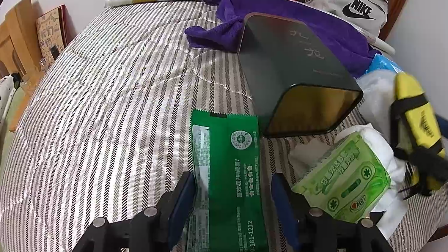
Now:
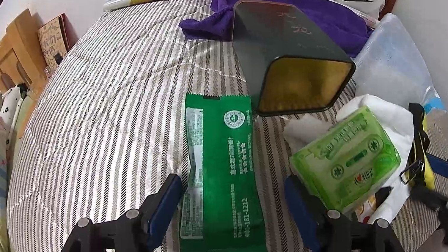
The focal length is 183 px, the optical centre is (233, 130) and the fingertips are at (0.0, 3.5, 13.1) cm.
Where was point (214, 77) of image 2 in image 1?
[219, 91]
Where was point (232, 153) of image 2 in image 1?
[239, 176]
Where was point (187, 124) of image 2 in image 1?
[192, 142]
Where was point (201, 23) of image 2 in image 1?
[209, 33]
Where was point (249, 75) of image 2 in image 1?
[257, 94]
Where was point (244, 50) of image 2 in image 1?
[252, 66]
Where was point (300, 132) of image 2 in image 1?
[304, 157]
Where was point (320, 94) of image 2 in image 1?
[325, 118]
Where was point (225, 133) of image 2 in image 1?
[231, 154]
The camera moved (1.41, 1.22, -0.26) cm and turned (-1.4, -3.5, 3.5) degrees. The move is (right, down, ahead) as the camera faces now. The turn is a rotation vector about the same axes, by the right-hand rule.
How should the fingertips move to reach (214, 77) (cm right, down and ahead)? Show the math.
Same point in image 1: (219, 91)
Lens distortion: small
With the camera's turn undone = (219, 91) rotated by (1.4, 3.5, -3.5) degrees = (228, 87)
Shift in x = 228 - 214 = 14 px
Pixels from centre = 228 - 233 = -5 px
Depth = (focal length * move right - pixels from centre * move ahead) / shift = (183 * 1.41 - (-5) * (-0.26)) / 14 = (258.03 - 1.3) / 14 = 256.73 / 14 = 18.3 cm
Right of the camera: about -2.0 cm
Down from the camera: about -5.6 cm
Offset = (right, down, depth) - fingertips = (-2.0, -5.6, 18.3) - (0.0, 3.5, 13.1) = (-2.0, -9.1, 5.2) cm
Between the fingers? no
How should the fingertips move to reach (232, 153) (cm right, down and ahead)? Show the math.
Same point in image 1: (239, 176)
Lens distortion: small
With the camera's turn undone = (239, 176) rotated by (1.4, 3.5, -3.5) degrees = (253, 171)
Shift in x = 253 - 232 = 21 px
Pixels from centre = 253 - 233 = 20 px
Depth = (focal length * move right - pixels from centre * move ahead) / shift = (183 * 1.41 - 20 * (-0.26)) / 21 = (258.03 - (-5.2)) / 21 = 263.23 / 21 = 12.5 cm
Right of the camera = (x - centre x) * depth / focal length = (232 - 233) * 12.5 / 183 = -0.1 cm
Down from the camera = (y - centre y) * depth / focal length = (153 - 130) * 12.5 / 183 = 1.6 cm
Offset = (right, down, depth) - fingertips = (-0.1, 1.6, 12.5) - (0.0, 3.5, 13.1) = (-0.1, -1.9, -0.6) cm
Between the fingers? no
